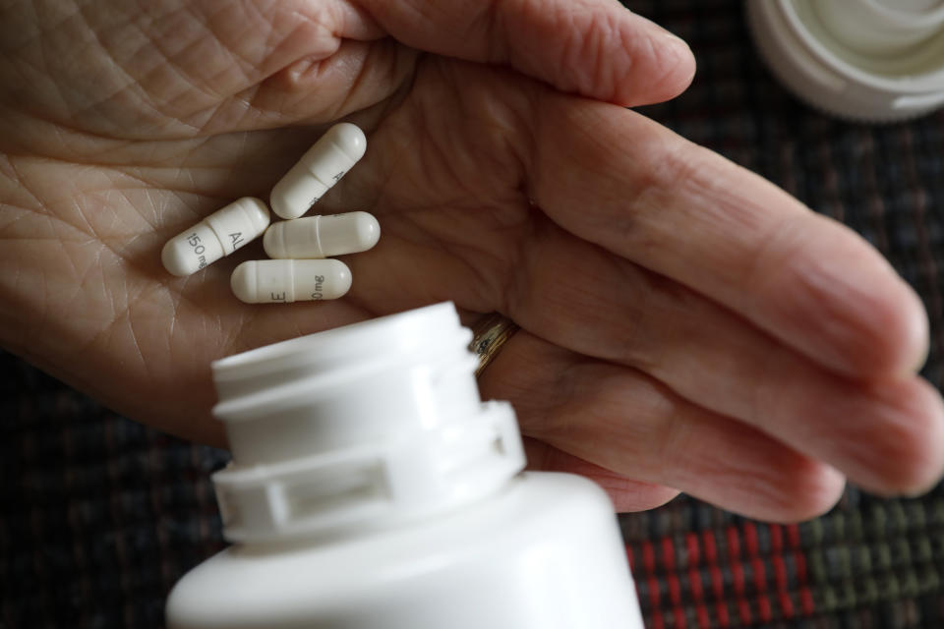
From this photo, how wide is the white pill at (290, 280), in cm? About 0.7 cm across.
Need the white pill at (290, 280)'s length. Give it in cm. That's around 1.9 cm.
